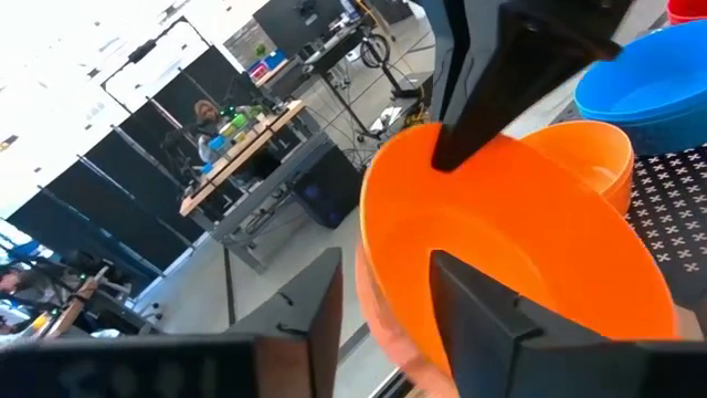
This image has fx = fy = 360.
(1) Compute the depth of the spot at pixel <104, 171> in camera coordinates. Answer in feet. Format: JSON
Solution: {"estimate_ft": 12.7}
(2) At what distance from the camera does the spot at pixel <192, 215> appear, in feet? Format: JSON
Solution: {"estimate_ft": 8.8}
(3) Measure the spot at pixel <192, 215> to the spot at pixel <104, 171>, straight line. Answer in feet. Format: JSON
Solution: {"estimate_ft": 6.5}
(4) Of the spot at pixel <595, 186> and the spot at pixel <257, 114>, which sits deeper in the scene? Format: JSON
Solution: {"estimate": "spot at pixel <257, 114>"}
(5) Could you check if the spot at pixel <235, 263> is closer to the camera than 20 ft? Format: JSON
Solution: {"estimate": true}
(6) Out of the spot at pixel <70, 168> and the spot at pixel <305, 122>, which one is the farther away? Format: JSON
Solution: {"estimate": "spot at pixel <70, 168>"}
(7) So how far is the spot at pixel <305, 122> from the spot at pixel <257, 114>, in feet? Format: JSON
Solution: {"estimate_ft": 1.8}
